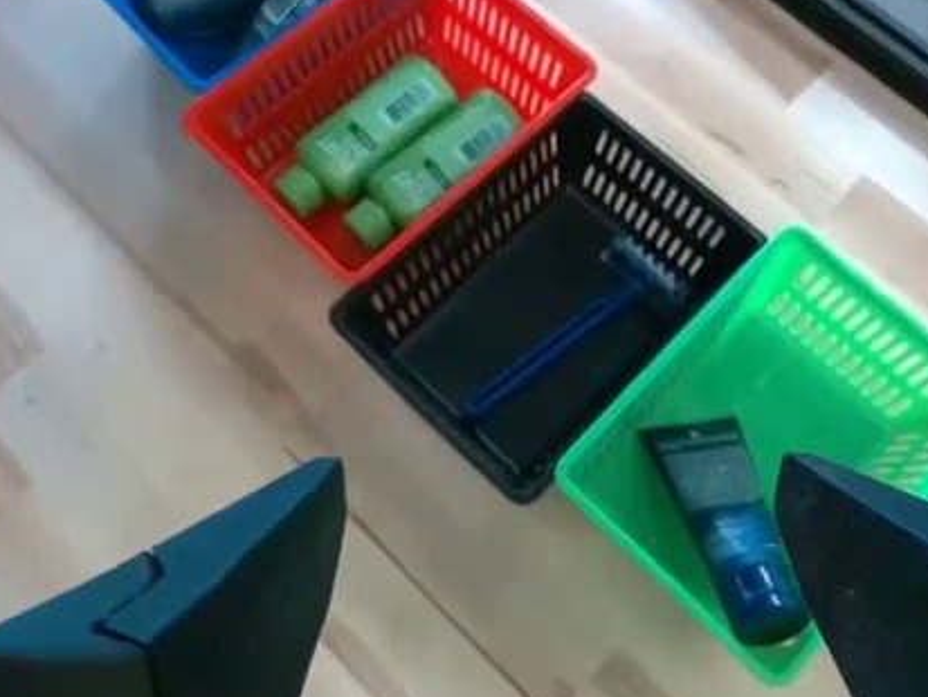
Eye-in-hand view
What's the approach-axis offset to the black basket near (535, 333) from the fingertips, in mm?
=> Around 236 mm forward.
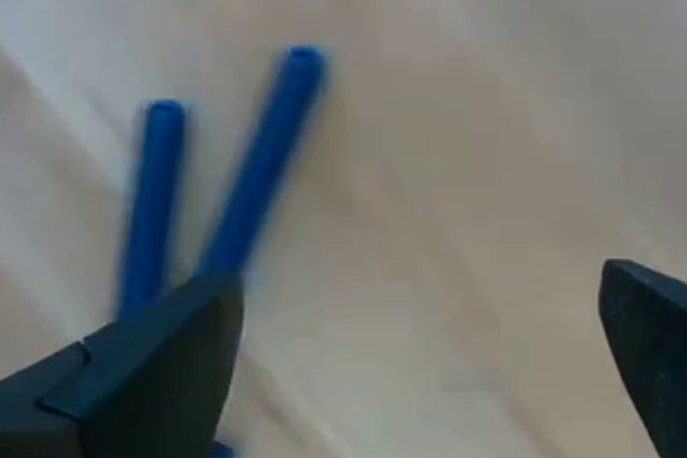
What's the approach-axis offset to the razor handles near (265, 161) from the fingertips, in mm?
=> Around 34 mm forward.
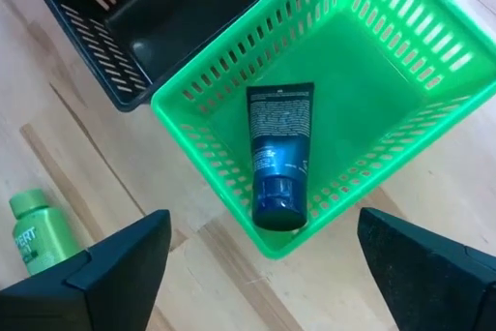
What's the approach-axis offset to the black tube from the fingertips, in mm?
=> Around 69 mm forward.
